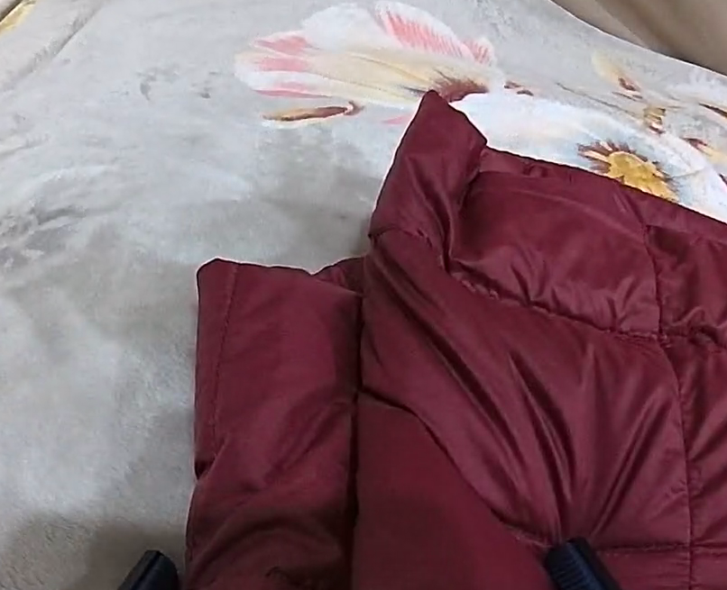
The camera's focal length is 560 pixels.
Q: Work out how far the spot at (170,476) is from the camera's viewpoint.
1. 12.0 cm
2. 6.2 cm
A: 1. 12.0 cm
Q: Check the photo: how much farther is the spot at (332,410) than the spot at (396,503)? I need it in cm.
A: 2.1 cm.
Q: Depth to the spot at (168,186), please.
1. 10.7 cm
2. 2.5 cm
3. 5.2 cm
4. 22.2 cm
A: 4. 22.2 cm
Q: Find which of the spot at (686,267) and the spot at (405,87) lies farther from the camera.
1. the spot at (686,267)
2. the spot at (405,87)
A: 2. the spot at (405,87)
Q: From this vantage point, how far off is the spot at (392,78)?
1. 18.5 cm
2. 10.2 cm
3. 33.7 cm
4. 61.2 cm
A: 3. 33.7 cm
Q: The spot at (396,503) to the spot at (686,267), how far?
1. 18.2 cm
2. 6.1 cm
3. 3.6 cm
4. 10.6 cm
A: 4. 10.6 cm
